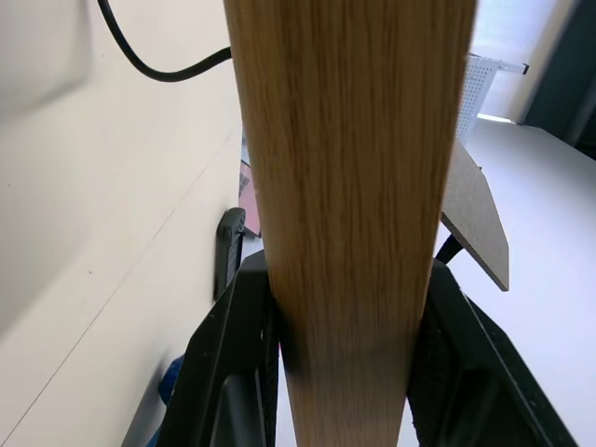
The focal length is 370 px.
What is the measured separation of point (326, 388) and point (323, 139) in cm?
5.4

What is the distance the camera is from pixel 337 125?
0.053 metres

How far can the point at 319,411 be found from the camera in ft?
0.276

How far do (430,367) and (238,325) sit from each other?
0.116 feet

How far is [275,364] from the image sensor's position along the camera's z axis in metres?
0.068

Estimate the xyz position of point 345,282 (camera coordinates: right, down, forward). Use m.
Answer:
(0.009, 0.010, 0.061)

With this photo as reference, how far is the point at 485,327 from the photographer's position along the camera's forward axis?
6.3 cm

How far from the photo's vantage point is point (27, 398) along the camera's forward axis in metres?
0.228

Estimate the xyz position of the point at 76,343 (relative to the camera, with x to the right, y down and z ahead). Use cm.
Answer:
(-16.1, 8.9, 27.1)

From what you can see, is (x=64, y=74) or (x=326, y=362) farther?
(x=64, y=74)

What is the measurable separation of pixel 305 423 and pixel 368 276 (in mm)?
48

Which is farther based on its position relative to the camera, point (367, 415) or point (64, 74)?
point (64, 74)

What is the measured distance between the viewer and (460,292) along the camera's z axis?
7.0 centimetres

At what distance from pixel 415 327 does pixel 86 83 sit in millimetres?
241

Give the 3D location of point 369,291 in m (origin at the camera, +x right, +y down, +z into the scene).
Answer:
(0.013, 0.011, 0.062)

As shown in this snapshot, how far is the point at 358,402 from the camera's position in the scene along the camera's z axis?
8.1cm

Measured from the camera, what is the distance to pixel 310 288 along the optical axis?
6.2cm

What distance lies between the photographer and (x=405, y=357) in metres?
0.071

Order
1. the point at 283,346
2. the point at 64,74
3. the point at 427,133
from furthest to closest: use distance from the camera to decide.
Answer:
the point at 64,74 > the point at 283,346 > the point at 427,133

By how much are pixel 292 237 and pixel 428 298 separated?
3.0cm

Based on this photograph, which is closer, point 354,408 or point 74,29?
point 354,408

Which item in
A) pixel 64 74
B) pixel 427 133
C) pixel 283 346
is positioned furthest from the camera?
pixel 64 74

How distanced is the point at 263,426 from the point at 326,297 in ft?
0.085
